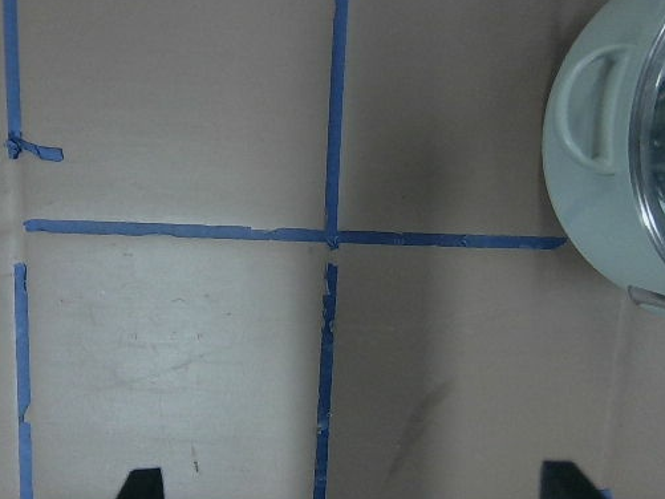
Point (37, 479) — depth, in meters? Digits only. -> 0.489
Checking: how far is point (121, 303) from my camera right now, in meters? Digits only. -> 0.472
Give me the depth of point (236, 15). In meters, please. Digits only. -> 0.447
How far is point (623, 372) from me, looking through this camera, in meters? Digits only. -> 0.512
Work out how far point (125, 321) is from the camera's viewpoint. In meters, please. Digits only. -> 0.475
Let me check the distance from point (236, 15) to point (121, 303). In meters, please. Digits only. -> 0.235
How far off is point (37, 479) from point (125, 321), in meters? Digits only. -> 0.154
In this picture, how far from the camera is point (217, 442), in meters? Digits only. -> 0.495
